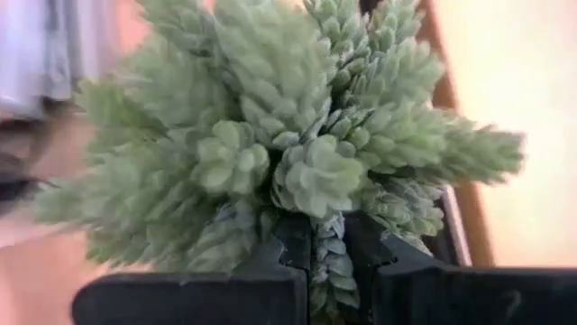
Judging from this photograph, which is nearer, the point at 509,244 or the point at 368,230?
the point at 368,230

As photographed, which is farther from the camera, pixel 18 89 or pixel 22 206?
pixel 22 206

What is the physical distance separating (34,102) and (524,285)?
191mm

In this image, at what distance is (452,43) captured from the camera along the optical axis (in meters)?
0.256

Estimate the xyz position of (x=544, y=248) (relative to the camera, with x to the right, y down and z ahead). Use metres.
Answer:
(0.247, 0.084, 0.281)

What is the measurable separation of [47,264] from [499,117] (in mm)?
359

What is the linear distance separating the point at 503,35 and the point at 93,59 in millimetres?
336

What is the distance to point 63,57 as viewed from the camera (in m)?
0.145

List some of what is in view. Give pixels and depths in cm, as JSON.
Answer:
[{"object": "plant", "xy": [329, 263], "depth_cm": 7.5}]

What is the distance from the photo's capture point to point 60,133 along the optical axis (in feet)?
0.539

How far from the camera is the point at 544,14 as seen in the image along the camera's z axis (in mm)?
294

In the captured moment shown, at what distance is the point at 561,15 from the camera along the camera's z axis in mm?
301

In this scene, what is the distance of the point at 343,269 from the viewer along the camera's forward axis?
0.249 feet

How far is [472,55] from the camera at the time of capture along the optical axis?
263mm

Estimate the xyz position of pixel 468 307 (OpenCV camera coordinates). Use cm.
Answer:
(2.2, 1.8, 3.5)

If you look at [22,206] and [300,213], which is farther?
[22,206]

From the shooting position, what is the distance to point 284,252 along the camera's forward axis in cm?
6.5

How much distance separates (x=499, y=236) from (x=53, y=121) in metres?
0.350
